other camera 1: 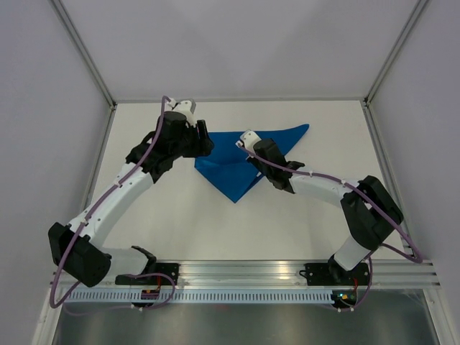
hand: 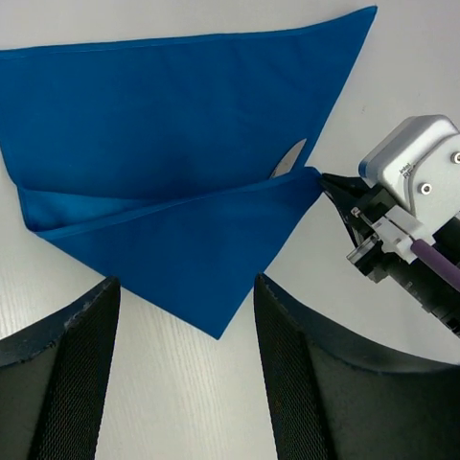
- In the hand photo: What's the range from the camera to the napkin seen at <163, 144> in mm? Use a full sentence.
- The napkin seen at <163, 144> lies at roughly 394 millimetres from the camera.
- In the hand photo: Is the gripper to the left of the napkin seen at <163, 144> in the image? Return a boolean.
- False
